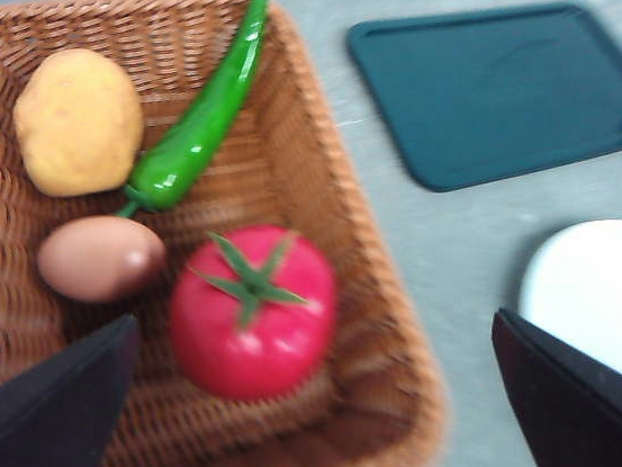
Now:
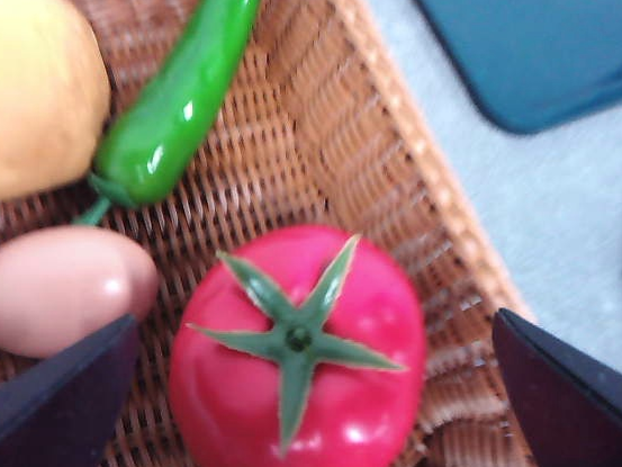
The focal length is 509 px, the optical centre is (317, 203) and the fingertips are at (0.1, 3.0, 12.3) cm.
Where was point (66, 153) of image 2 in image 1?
[113, 169]
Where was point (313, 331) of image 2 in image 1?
[263, 284]
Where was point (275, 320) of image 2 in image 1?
[240, 275]
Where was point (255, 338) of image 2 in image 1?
[227, 283]
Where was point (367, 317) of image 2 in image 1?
[297, 280]
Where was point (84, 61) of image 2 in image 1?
[131, 110]
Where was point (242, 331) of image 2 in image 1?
[220, 279]
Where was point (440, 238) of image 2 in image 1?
[355, 245]
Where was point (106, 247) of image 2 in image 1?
[134, 230]
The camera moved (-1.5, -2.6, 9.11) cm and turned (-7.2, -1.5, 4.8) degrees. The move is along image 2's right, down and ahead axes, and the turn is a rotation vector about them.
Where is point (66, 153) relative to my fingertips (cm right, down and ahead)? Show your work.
Match in image 1: (113, 169)
Lens distortion: small
With the camera's turn undone = (113, 169) rotated by (7.2, 1.5, -4.8) degrees = (121, 121)
Disparity in x = 121 - 66 = 55 px
Pixels from centre = 121 - 317 = -196 px
Depth = (focal length × move right - pixels from centre × move ahead) / disparity = (509 × (-1.5) - (-196) × 9.11) / 55 = (-763.5 - (-1785.56)) / 55 = 1022.06 / 55 = 18.6 cm
Right of the camera = (x - centre x) × depth / focal length = (66 - 317) × 18.6 / 509 = -9.2 cm
Down from the camera = (y - centre y) × depth / focal length = (153 - 203) × 18.6 / 509 = -1.8 cm
Offset = (right, down, depth) - fingertips = (-9.2, -1.8, 18.6) - (0.1, 3.0, 12.3) = (-9.3, -4.8, 6.3) cm
Between the fingers? no
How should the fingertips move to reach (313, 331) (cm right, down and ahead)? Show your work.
Match in image 1: (263, 284)
Lens distortion: small
With the camera's turn undone = (263, 284) rotated by (7.2, 1.5, -4.8) degrees = (281, 223)
Disparity in y = 223 - 331 = -108 px
Pixels from centre = 223 - 203 = 20 px
Depth = (focal length × move down - pixels from centre × move ahead) / disparity = (509 × (-2.6) - 20 × 9.11) / (-108) = (-1323.4 - 182.2) / (-108) = -1505.6 / (-108) = 13.9 cm
Right of the camera = (x - centre x) × depth / focal length = (313 - 317) × 13.9 / 509 = -0.1 cm
Down from the camera = (y - centre y) × depth / focal length = (331 - 203) × 13.9 / 509 = 3.5 cm
Offset = (right, down, depth) - fingertips = (-0.1, 3.5, 13.9) - (0.1, 3.0, 12.3) = (-0.2, 0.5, 1.6) cm
Between the fingers? maybe
